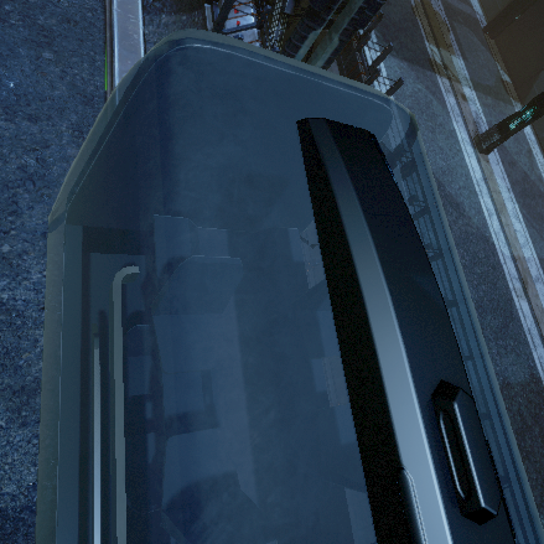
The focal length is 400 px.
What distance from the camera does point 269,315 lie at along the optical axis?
3.80 m

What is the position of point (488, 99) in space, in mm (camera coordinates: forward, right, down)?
(15644, 8776, -6966)

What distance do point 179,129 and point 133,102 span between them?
0.40 meters

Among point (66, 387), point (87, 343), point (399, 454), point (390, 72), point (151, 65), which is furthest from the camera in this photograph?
point (390, 72)

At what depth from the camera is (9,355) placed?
6383 millimetres

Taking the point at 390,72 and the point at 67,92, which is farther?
the point at 390,72

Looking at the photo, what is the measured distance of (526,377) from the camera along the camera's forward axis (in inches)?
416

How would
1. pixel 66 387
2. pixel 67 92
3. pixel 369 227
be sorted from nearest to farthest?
pixel 369 227 < pixel 66 387 < pixel 67 92

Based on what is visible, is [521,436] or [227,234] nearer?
[227,234]

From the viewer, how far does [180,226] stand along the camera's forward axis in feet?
11.6

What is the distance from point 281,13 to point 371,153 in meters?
8.00

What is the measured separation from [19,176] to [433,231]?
975 cm

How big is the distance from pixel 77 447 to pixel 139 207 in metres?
2.30

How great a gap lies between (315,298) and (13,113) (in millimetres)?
7626

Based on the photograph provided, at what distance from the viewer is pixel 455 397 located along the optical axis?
63.8 inches

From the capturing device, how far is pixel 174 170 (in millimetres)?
3547

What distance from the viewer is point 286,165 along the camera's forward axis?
146 inches

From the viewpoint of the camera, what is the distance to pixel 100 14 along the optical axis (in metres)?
9.47

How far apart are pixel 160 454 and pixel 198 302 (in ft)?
7.46

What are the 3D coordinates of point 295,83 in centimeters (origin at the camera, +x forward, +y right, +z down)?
(276, 17, -132)

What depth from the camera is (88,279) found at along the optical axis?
4845mm

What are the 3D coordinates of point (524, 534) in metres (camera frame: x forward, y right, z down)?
(8.62, 5.58, 5.79)

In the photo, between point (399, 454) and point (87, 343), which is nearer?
point (399, 454)
